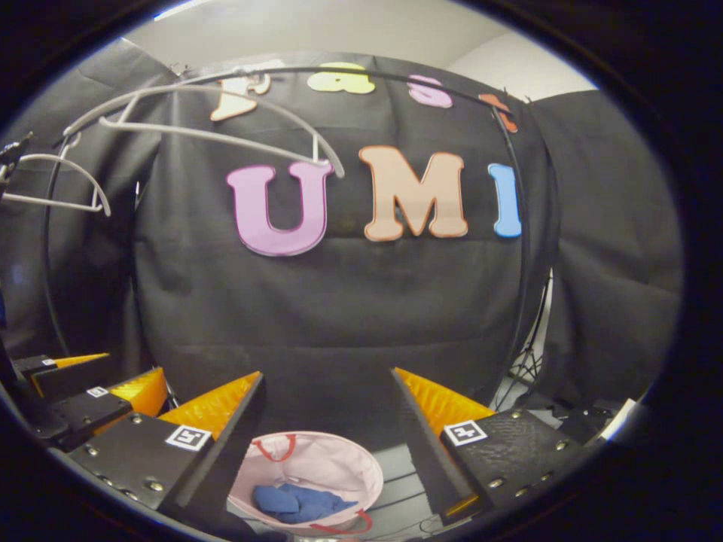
distance camera to the surface at (314, 255) = 617 millimetres
distance camera to the surface at (371, 227) = 639 millimetres
distance camera to the surface at (446, 211) = 679 millimetres
distance camera to the surface at (382, 422) = 699 millimetres
distance camera to the surface at (177, 142) = 465 millimetres
distance camera to the surface at (221, 192) = 559 millimetres
